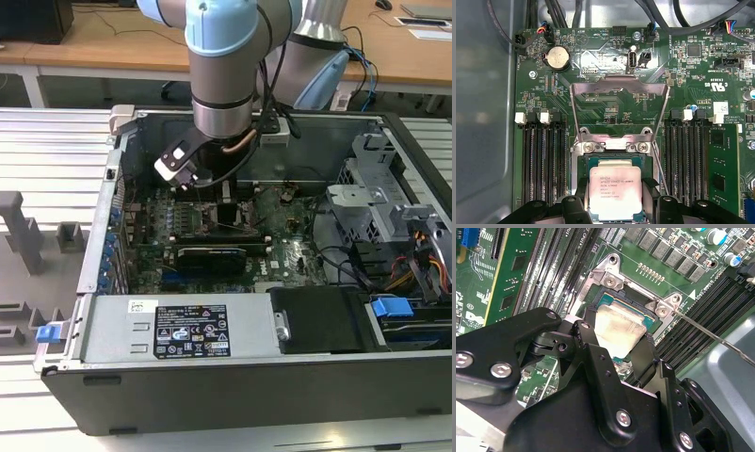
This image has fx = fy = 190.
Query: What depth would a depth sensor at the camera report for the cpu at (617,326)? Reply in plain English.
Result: Close to 14.2 cm.
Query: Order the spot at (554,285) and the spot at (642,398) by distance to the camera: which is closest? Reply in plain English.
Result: That's the spot at (642,398).
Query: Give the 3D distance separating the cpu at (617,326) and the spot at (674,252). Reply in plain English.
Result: 6.2 cm
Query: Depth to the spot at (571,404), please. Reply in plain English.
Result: The depth is 6.5 cm.
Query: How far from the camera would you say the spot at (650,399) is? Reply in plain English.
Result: Estimated at 8.8 cm.
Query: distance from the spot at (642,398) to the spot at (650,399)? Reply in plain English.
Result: About 0.5 cm, straight-line.
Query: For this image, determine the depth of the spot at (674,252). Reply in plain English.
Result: That's 11.6 cm.
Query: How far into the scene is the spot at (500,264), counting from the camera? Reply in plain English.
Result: About 9.7 cm from the camera.
